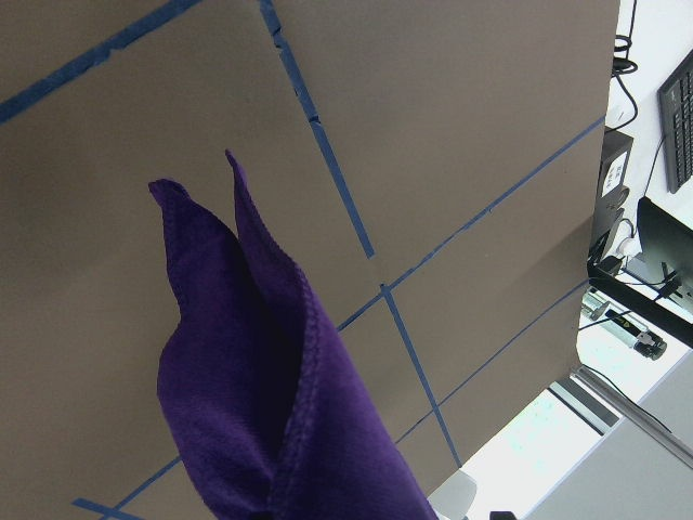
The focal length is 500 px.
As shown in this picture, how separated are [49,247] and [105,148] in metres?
0.082

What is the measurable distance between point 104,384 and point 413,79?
0.392m

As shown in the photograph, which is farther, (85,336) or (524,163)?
(524,163)

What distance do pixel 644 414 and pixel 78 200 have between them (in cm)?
125.3

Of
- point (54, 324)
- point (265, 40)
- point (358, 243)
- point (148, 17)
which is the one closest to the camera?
point (148, 17)

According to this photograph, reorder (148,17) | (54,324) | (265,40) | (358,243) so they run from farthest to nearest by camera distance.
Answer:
(358,243)
(54,324)
(265,40)
(148,17)

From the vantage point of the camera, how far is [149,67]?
0.326m

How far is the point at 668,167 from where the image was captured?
1218 millimetres

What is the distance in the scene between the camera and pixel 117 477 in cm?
52.9

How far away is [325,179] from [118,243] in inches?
7.32

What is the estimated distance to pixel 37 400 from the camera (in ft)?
1.370

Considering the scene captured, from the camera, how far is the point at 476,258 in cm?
71.5

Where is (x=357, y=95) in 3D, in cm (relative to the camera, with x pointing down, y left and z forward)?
(-14.4, -0.9, 43.5)

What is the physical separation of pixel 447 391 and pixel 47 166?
0.778 m

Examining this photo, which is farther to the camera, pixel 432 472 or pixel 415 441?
pixel 432 472

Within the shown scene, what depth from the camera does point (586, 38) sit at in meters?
0.577

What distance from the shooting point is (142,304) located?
1.401 feet

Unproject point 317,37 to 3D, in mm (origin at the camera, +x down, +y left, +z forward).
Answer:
(-171, 22, 383)

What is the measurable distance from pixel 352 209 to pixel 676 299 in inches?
35.73

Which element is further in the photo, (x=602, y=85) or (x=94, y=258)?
(x=602, y=85)

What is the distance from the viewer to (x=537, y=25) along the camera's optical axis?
0.517m

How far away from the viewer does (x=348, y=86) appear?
423 mm

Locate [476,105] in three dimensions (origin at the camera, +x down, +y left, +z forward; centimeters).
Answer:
(-16.6, -13.7, 53.3)
